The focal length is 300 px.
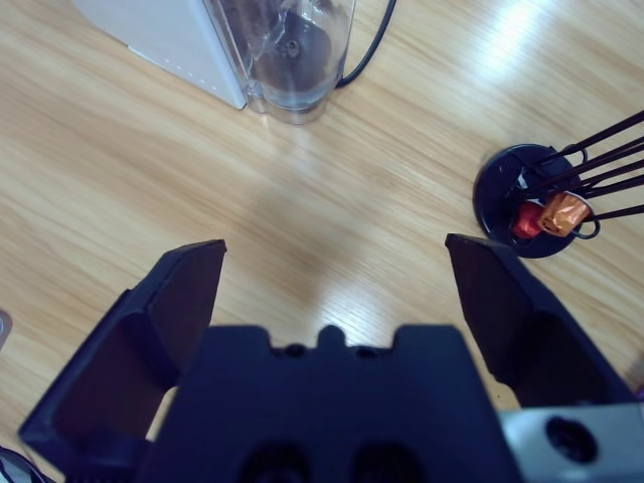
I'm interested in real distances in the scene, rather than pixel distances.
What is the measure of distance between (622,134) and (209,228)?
43.5cm

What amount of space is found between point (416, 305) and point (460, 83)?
0.739 feet

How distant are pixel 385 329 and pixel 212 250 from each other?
213 mm

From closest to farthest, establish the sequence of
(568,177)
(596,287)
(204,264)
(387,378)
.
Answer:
(387,378) → (204,264) → (568,177) → (596,287)

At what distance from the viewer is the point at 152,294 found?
0.247 feet

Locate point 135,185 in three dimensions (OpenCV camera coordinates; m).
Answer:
(-0.181, -0.065, 0.277)

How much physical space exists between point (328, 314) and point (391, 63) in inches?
9.96

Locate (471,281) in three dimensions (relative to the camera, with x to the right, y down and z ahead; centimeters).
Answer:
(4.9, 0.9, 10.4)

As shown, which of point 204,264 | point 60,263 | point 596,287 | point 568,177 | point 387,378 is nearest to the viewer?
point 387,378

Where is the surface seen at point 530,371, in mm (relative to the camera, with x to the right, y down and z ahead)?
(53, 31, 78)

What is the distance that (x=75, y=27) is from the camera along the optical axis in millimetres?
280

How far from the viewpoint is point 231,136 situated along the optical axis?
0.28 m

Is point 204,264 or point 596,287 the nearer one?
point 204,264

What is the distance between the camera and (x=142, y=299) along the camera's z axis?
7.4 centimetres

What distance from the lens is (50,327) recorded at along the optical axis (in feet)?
0.88

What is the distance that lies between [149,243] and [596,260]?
43.5cm

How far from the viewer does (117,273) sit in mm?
273

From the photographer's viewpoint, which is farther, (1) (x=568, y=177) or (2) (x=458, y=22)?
(2) (x=458, y=22)

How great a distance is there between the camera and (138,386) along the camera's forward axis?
0.07 m

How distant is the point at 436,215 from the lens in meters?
0.29

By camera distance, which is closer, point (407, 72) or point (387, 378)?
point (387, 378)

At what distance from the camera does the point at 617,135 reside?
0.31 metres

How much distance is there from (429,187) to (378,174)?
51 mm
